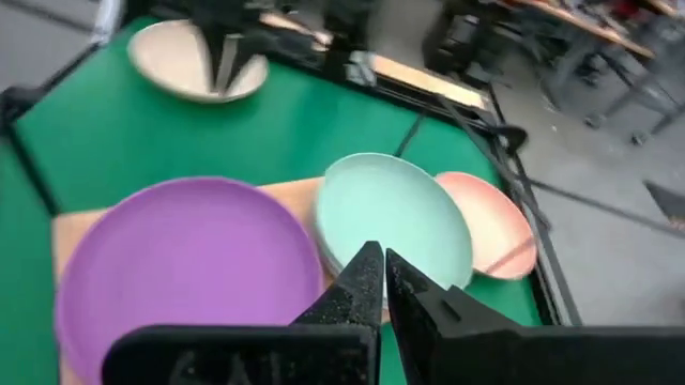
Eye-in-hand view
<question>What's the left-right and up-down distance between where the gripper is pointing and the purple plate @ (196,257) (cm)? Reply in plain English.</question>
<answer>Needs 15.1cm to the left and 11.4cm down to point at the purple plate.</answer>
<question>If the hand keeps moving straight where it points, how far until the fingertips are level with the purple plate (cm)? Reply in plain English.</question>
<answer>18.9cm ahead.</answer>
